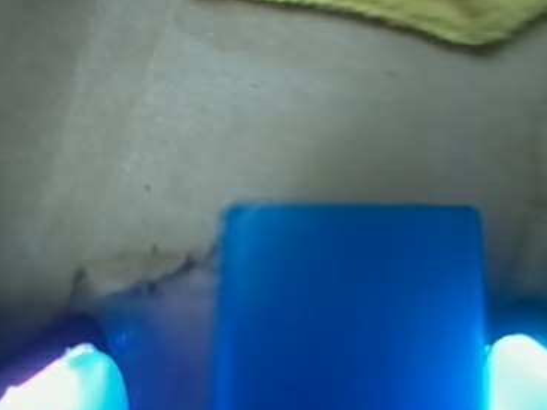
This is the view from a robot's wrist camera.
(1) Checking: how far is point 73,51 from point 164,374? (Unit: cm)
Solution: 4.8 centimetres.
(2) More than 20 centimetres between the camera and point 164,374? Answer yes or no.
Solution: No.
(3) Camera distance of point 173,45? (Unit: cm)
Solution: 7.2 centimetres.
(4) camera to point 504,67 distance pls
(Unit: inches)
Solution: 2.8 inches.
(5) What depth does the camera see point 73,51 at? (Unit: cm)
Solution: 7.0 centimetres.
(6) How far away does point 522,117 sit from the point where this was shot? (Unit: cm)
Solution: 7.0 centimetres.
